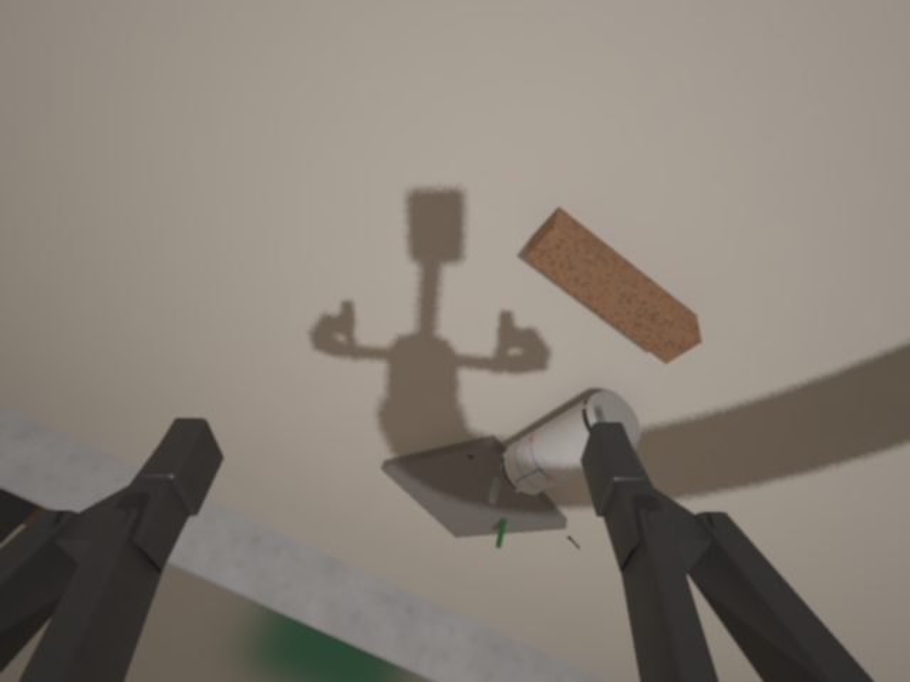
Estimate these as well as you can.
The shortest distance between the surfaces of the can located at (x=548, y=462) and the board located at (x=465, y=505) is 11 millimetres.
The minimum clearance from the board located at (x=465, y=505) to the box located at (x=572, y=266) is 206 millimetres.
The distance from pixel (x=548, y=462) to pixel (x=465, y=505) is 201 millimetres.
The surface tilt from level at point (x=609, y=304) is 0 degrees.
